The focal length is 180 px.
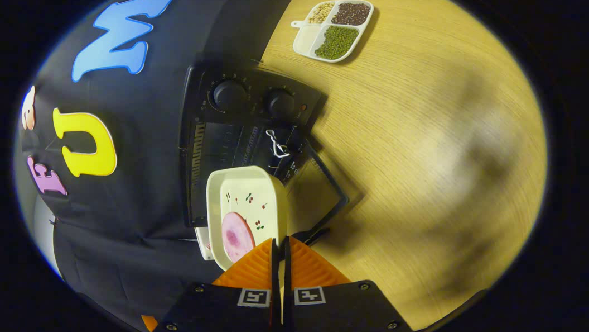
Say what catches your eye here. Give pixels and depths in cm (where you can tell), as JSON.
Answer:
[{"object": "bench", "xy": [421, 128], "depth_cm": 14.6}, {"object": "black electric oven", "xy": [249, 128]}, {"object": "cream dish", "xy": [249, 206], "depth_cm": 18.1}]

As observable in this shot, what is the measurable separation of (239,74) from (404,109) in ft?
0.605

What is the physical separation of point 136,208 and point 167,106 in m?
0.571

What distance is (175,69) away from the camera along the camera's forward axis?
1.224 feet

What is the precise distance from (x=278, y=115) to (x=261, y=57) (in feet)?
1.356

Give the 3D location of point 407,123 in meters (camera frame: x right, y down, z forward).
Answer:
(0.123, -0.050, 0.160)

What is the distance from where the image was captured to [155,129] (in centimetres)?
45.6

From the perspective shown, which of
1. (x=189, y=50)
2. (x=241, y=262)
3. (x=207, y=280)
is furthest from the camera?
(x=207, y=280)

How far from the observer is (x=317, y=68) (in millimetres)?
260

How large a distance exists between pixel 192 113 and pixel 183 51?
16.62 inches

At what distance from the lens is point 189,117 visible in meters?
0.170

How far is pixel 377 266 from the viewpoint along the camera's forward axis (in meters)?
0.180

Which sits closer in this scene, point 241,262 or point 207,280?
point 241,262

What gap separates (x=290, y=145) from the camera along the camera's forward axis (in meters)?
0.251

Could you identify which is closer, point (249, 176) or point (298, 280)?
point (298, 280)

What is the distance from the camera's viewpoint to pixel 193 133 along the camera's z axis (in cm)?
18.9

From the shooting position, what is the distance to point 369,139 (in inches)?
7.98

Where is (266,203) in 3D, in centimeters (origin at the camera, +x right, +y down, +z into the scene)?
(-2.5, 3.9, 15.9)
